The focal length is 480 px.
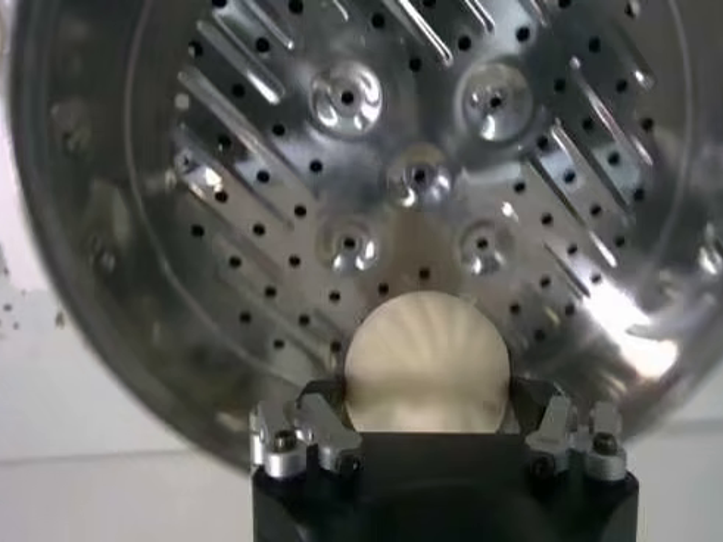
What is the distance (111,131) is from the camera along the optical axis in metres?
0.219

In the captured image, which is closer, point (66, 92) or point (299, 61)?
point (66, 92)

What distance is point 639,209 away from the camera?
0.247 m

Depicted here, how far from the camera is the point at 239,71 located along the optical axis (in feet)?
0.754

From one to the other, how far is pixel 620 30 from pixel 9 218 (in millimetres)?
275

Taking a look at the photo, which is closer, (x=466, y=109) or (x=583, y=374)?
(x=466, y=109)

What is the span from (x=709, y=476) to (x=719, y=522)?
0.053m

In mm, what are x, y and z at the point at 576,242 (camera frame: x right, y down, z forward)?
(119, -16, 256)

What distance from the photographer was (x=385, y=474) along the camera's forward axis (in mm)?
143

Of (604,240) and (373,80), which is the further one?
(604,240)

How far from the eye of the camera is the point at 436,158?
0.242m

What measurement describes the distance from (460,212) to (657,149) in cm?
10.6

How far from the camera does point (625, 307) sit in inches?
10.30

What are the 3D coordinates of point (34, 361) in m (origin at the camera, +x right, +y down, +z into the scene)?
(-0.293, 0.082, 0.460)

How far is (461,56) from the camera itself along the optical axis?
0.223 metres

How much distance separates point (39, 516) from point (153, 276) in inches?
12.95

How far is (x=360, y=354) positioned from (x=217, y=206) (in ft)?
0.349

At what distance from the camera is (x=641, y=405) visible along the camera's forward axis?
0.213m

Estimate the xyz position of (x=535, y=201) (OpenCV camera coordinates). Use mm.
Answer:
(92, -37, 248)

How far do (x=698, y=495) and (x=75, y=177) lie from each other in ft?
1.720

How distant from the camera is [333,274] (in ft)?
0.883

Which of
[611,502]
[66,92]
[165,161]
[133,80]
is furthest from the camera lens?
[165,161]

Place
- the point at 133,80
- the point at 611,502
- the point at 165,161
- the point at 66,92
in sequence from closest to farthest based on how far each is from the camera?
1. the point at 611,502
2. the point at 66,92
3. the point at 133,80
4. the point at 165,161
